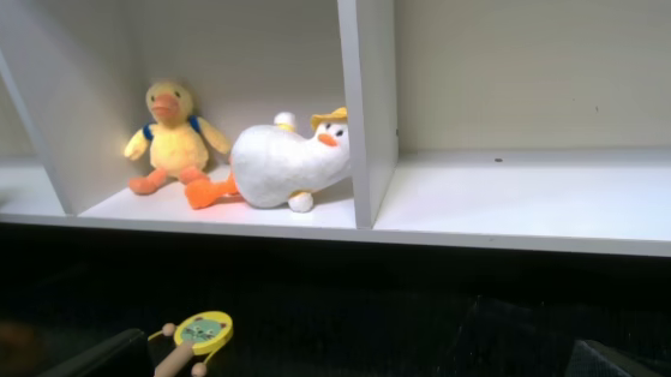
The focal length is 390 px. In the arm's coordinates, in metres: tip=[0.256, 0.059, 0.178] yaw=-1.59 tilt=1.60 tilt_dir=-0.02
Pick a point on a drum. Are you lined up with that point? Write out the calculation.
Drum: at (197, 334)
Where the gripper would land if it went straight down: below the picture
Offset right in the picture ~ -0.144 m
Offset up in the picture ~ 0.178 m
Picture right, in the arm's axes = (cos(yaw), sin(yaw)) = (cos(-1.59), sin(-1.59)) = (-0.019, -1.000)
Picture up, in the arm's axes = (-sin(yaw), cos(yaw)) = (1.000, -0.019)
Move = offset right * picture right + offset up * picture up = -0.144 * (-0.019, -1.000) + 0.178 * (1.000, -0.019) = (0.181, 0.141) m
New position = tip + move = (0.256, 0.059) + (0.181, 0.141) = (0.437, 0.200) m
Distance to move = sqrt(0.181**2 + 0.141**2) = 0.229 m
Lined up (within 0.02 m)? 0.229 >= 0.02, so no
